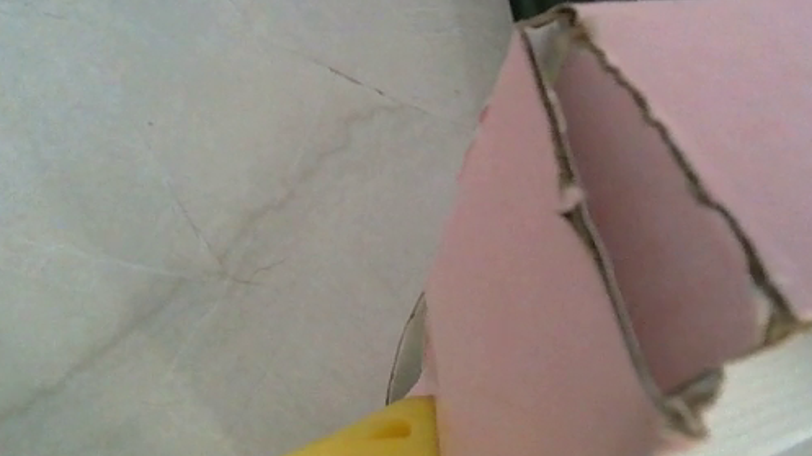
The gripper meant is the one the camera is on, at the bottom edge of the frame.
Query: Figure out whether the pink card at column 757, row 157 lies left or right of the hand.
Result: Right.
